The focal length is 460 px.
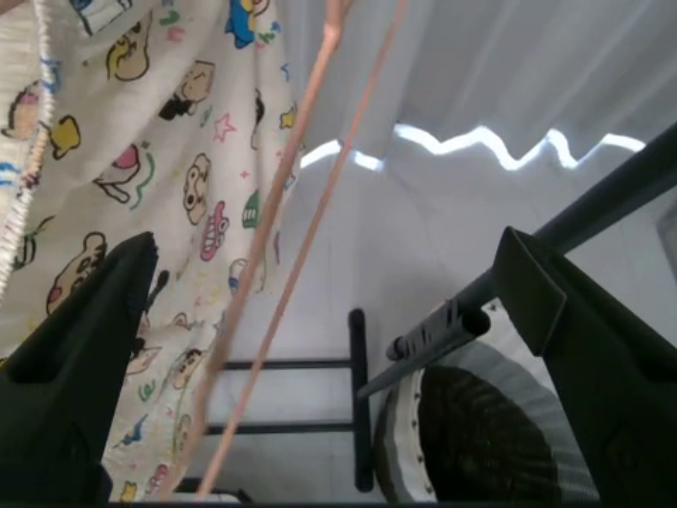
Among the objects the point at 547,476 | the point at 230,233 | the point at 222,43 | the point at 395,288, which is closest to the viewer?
the point at 222,43

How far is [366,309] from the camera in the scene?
3.954 feet

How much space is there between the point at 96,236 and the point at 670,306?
1493mm

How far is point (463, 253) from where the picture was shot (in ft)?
4.16

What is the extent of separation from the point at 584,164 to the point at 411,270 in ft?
1.98

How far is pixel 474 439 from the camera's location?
0.91 meters

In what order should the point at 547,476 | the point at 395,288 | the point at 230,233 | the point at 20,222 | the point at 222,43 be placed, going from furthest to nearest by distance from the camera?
the point at 395,288 → the point at 547,476 → the point at 230,233 → the point at 222,43 → the point at 20,222

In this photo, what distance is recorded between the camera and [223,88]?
1.038ft

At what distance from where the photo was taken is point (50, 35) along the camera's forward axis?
0.15 m

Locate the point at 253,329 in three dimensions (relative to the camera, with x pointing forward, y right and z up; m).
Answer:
(1.167, -0.224, -0.194)

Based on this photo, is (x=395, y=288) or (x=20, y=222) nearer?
(x=20, y=222)

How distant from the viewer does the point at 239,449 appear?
107.1cm

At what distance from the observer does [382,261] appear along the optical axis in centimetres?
123.9

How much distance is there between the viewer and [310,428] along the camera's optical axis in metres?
1.10

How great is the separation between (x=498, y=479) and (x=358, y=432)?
318mm

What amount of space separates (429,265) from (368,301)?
0.627 feet

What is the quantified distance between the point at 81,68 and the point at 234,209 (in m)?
0.23

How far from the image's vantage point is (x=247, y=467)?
3.485ft

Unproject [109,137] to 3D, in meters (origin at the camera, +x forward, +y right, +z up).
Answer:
(0.206, -0.109, 0.055)

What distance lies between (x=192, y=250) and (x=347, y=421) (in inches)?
34.68

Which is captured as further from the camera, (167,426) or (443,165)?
(443,165)

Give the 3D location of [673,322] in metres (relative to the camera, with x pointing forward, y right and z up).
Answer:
(1.300, 0.887, -0.182)

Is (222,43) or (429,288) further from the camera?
(429,288)
